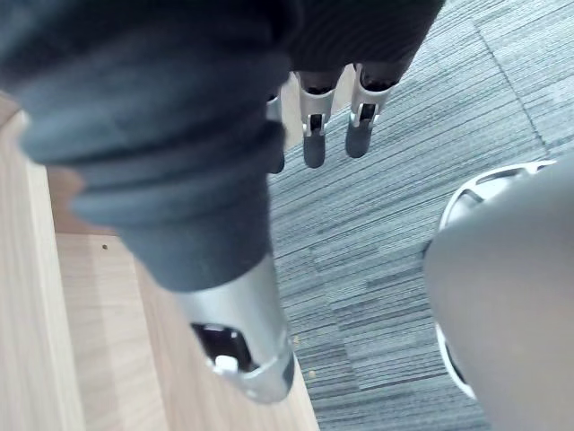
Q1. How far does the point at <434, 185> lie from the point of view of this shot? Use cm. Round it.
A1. about 55 cm

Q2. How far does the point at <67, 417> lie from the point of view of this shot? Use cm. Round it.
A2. about 24 cm

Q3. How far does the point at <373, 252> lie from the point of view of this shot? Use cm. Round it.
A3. about 59 cm

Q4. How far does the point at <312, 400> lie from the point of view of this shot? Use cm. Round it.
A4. about 61 cm

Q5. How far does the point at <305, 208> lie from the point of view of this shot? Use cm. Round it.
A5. about 66 cm

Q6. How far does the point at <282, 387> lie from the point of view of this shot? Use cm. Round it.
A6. about 8 cm

